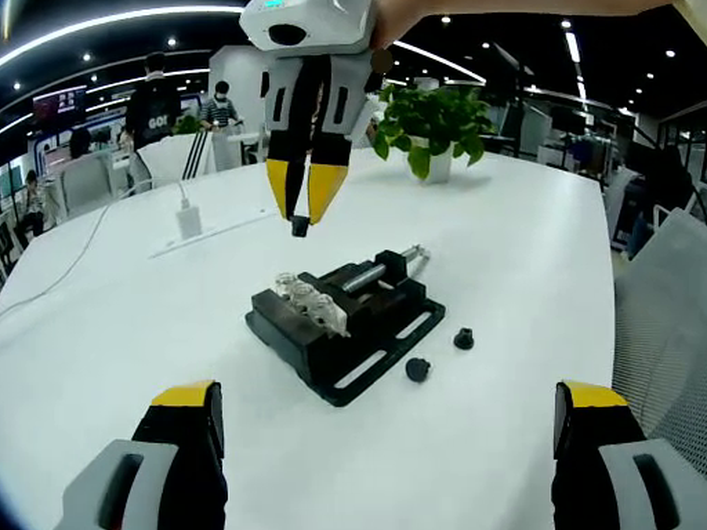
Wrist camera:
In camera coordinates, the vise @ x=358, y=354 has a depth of 9 inches.
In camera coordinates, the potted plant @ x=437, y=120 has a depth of 27 inches.
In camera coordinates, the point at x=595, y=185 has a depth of 44 inches.
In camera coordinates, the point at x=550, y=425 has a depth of 6 inches.
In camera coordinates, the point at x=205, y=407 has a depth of 3 inches.
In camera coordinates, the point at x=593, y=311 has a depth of 10 inches.
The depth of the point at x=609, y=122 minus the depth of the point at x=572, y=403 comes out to 132 inches.
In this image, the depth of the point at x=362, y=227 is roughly 19 inches.
